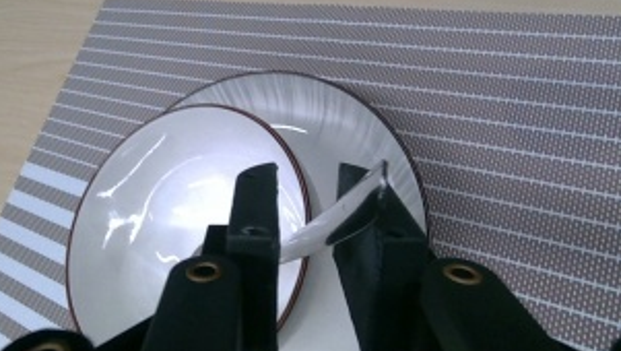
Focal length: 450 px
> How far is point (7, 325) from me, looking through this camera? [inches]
roughly 11.0 in
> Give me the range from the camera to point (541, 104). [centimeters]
roughly 22.5 cm
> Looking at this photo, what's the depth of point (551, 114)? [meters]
roughly 0.222 m
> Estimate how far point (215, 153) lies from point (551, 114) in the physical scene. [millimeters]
roughly 158 mm
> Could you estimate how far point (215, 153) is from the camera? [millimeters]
roughly 202 mm
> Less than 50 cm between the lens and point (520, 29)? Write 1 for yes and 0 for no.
1
